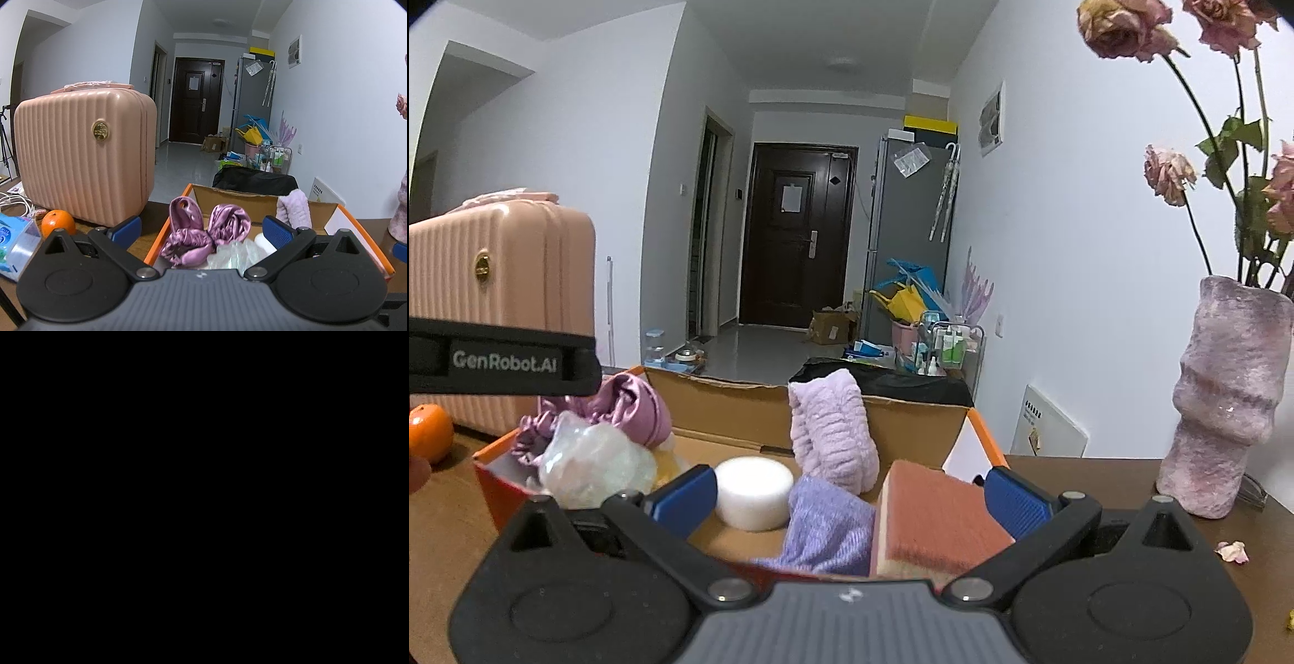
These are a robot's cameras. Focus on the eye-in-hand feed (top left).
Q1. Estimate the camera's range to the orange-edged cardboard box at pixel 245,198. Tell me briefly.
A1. About 36.8 cm.

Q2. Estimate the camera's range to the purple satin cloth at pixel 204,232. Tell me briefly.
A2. 21.8 cm.

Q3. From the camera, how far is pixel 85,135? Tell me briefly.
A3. 24.2 cm.

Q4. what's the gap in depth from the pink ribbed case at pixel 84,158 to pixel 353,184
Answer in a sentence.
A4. Pixel 353,184 is farther by 55.8 cm.

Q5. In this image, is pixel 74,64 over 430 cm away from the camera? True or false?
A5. false

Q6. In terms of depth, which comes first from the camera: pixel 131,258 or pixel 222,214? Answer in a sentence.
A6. Pixel 131,258 is nearer.

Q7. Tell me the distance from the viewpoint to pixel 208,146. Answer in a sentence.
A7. It's about 408.7 cm away.

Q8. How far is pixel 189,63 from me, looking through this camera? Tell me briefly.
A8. Estimated at 409.9 cm.

